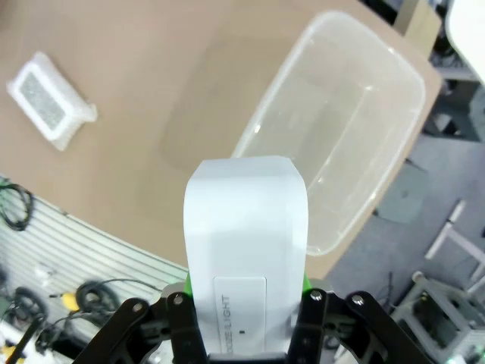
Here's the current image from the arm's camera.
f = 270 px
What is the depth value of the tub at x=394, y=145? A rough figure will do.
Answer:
Around 37 centimeters
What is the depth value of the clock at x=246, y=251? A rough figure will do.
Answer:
Around 9 centimeters
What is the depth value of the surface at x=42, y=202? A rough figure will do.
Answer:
Around 59 centimeters
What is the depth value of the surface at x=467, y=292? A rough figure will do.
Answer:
Around 203 centimeters
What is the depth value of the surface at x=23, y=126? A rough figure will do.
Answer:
Around 40 centimeters
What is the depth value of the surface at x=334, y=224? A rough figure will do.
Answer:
Around 43 centimeters
